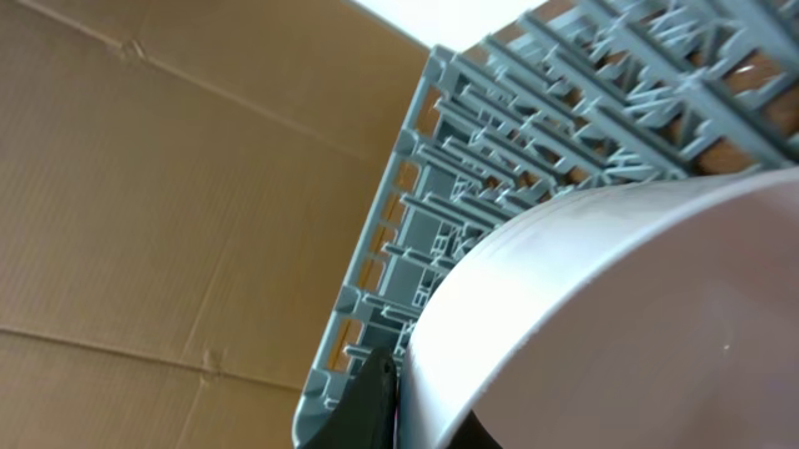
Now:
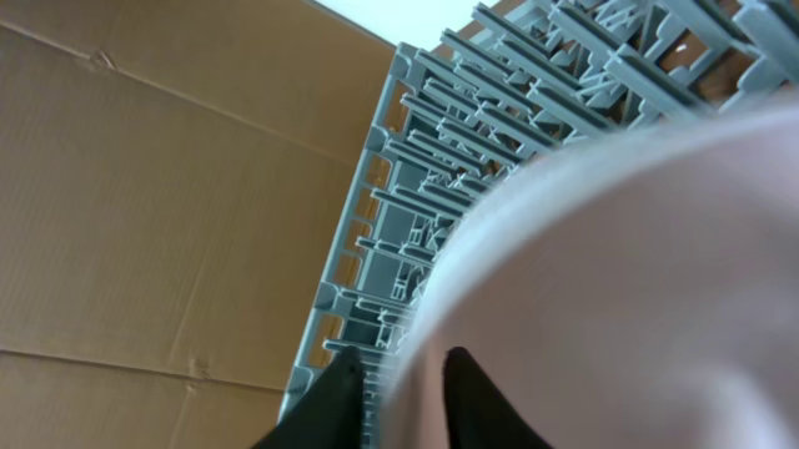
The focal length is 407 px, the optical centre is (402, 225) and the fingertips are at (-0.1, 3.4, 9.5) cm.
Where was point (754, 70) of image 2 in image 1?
out of view
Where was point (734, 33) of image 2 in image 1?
out of view
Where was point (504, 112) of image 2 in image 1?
[547, 125]
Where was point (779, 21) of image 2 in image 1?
out of view
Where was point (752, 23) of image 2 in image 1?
out of view
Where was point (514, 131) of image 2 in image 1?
[559, 146]
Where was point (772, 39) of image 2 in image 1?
out of view
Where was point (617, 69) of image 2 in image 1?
[691, 93]
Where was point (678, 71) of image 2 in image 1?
[746, 95]
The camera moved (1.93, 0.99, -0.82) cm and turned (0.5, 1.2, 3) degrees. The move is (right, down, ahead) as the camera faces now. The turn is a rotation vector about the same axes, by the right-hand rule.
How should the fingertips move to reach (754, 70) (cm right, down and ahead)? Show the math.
Match in image 1: out of view, so can't triangulate
Depth by eye ≈ 19.4 cm
Right of the camera ≈ 17.0 cm
Down from the camera ≈ -7.5 cm
Offset = (right, down, depth) - fingertips = (17.0, -7.5, 19.4) - (-0.1, 3.4, 9.5) = (17.1, -10.9, 9.9) cm
Between the fingers? no
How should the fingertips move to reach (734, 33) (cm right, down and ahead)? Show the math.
Match in image 1: out of view, so can't triangulate
Depth by eye ≈ 21.5 cm
Right of the camera ≈ 17.8 cm
Down from the camera ≈ -10.3 cm
Offset = (right, down, depth) - fingertips = (17.8, -10.3, 21.5) - (-0.1, 3.4, 9.5) = (17.9, -13.7, 12.0) cm
Between the fingers? no
